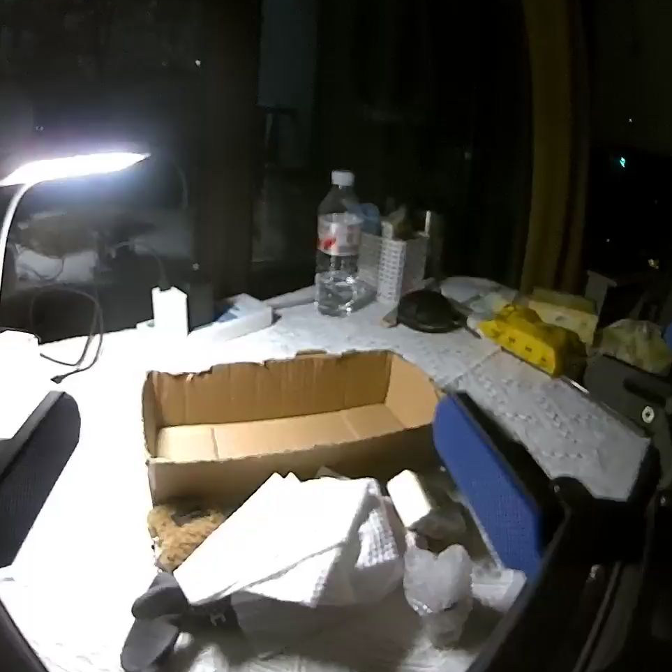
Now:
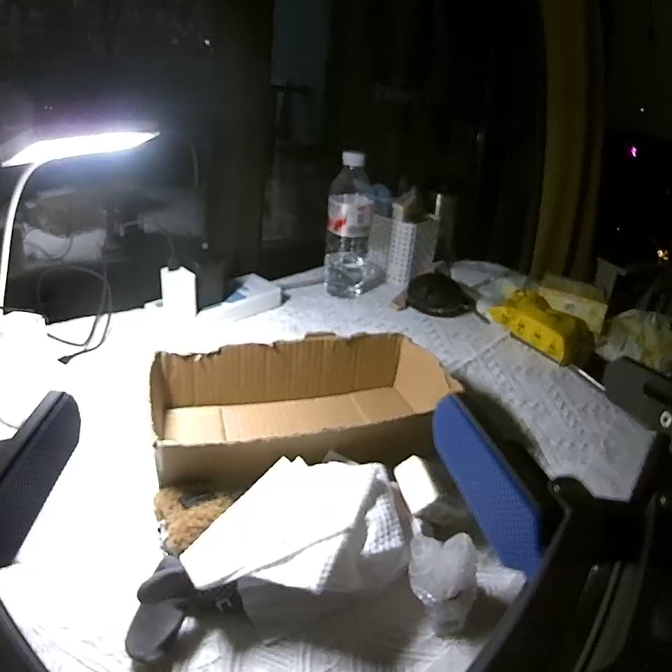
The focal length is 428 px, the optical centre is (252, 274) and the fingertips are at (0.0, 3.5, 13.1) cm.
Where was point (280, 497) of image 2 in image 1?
[273, 512]
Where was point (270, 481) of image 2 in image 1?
[263, 498]
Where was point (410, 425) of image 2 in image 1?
[402, 440]
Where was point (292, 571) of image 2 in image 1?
[285, 586]
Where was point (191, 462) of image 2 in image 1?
[184, 479]
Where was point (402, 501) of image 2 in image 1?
[395, 515]
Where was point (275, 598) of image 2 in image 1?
[270, 612]
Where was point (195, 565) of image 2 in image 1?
[188, 581]
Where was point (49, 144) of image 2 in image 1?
[40, 164]
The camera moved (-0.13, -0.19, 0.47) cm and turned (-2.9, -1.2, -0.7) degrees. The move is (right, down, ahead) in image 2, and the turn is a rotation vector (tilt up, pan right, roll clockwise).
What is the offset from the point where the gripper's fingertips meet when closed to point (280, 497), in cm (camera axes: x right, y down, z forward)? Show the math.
Same point in image 1: (273, 512)
Lens distortion: too large to triangulate
Depth by eye ≈ 24.8 cm
Right of the camera ≈ 1.8 cm
Down from the camera ≈ 14.3 cm
From the fingertips = (right, down, depth) - fingertips = (1.8, 14.3, 24.8) - (0.0, 3.5, 13.1) = (1.8, 10.8, 11.7) cm
Is that point where the fingertips would close? no
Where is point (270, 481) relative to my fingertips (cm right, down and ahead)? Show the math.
Same point in image 1: (263, 498)
Lens distortion: too large to triangulate
Depth by eye ≈ 26.0 cm
Right of the camera ≈ 1.2 cm
Down from the camera ≈ 13.8 cm
From the fingertips = (right, down, depth) - fingertips = (1.2, 13.8, 26.0) - (0.0, 3.5, 13.1) = (1.2, 10.3, 12.9) cm
Is that point where the fingertips would close? no
